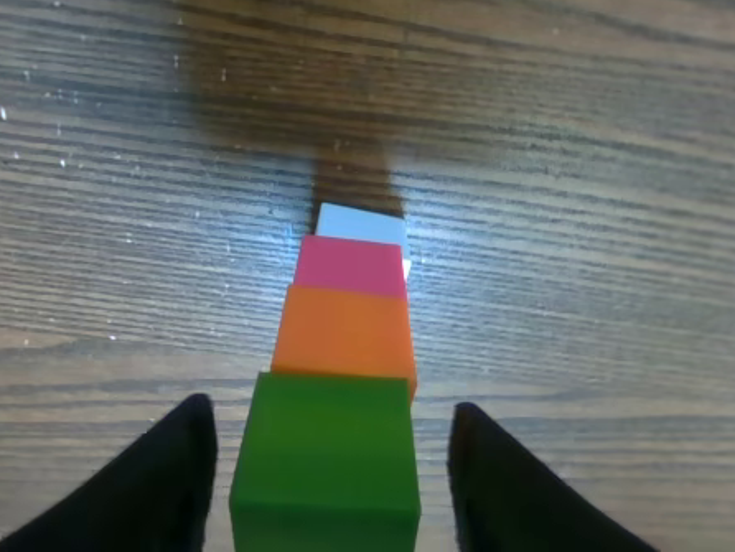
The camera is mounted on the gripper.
up or down, gripper frame, gripper line to the pink cube @ 351,267, how far -> Up: 15 millimeters.
How far is the green cube @ 328,460 from my fingertips? -> About 22 millimeters.
fingertips to the white cube @ 363,224 under 200 millimeters? -> Yes.
How far are the fingers' ends from the orange cube @ 346,336? -> About 17 millimeters.
Does the TCP fall short of the pink cube @ 351,267 after 60 millimeters along its heading? -> No.
